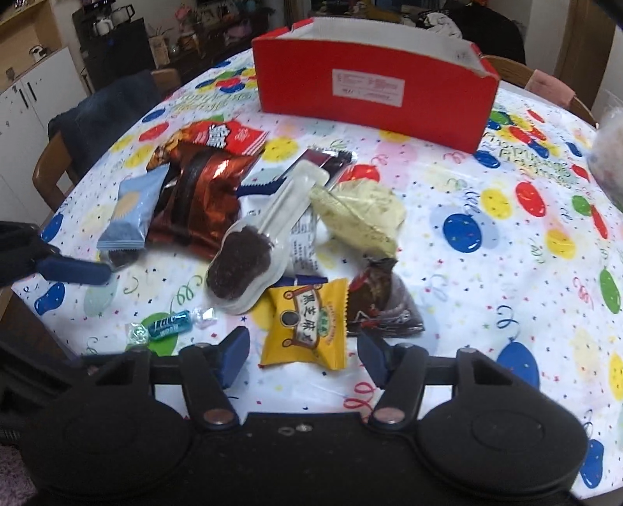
Is the dark triangular sachet at [380, 304] or the surface at [115, 165] the nearer one? Answer: dark triangular sachet at [380, 304]
I want to know how far the yellow packet at [306, 323] is from the camera. (Unit: m) Answer: 0.165
Looking at this photo, what's the depth of the surface at [314, 88]? (Unit: m) Answer: 0.298
Range to the surface at [230, 301]? (Unit: m) Answer: 0.192
Could you check which is nearer to the camera, the surface at [472, 338] or the surface at [173, 256]? Answer: surface at [472, 338]
